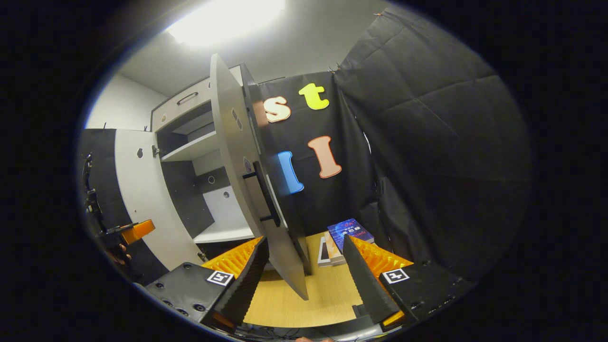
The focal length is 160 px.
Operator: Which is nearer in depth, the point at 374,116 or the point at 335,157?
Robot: The point at 374,116
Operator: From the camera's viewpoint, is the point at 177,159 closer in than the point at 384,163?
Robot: Yes
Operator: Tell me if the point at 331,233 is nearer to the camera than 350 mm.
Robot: No
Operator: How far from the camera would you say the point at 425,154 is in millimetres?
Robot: 477 mm
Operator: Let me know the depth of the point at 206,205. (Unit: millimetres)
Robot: 813 mm
